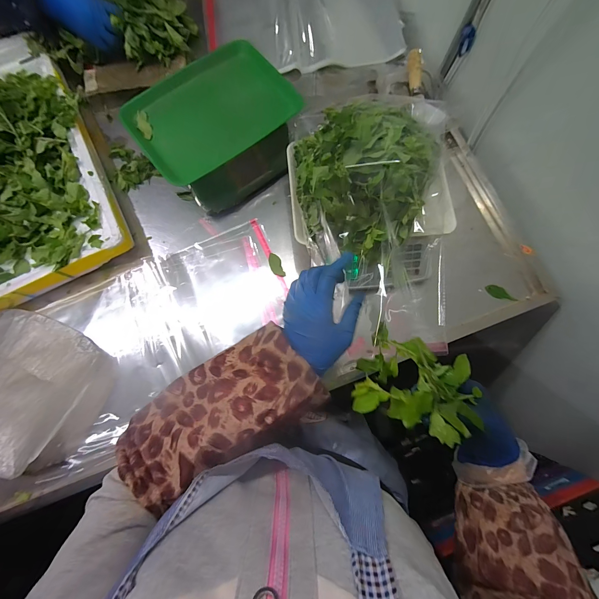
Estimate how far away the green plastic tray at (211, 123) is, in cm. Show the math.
Edge pixels: (144, 154), (277, 71)
Actual size ≈ 29.9 cm
Size in pixels = √((277 - 144)² + (154 - 71)²) = 157 px
Focal length ≈ 280 px
Depth = focal length · actual size / size in pixels = 280 · 29.9 / 157 = 53.3 cm
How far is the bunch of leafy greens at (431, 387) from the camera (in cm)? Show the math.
Edge pixels: (356, 368), (478, 416)
Actual size ≈ 15.0 cm
Size in pixels = √((478 - 356)² + (416 - 368)²) = 131 px
Depth = focal length · actual size / size in pixels = 280 · 15.0 / 131 = 32.1 cm
